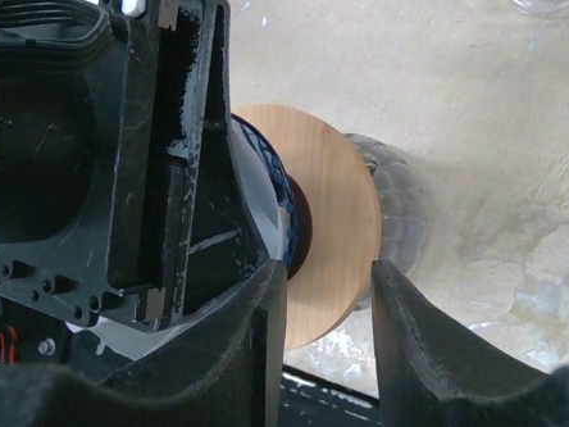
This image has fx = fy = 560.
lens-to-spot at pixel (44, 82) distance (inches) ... 5
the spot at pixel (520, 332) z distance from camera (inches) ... 12
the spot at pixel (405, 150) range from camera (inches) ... 14
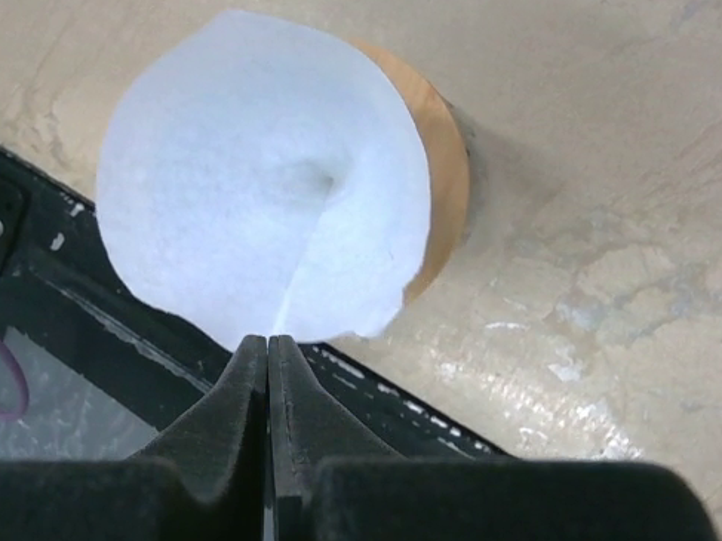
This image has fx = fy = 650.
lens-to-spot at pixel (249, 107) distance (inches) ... 9
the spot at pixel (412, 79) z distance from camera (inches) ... 10
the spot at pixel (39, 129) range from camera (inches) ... 17
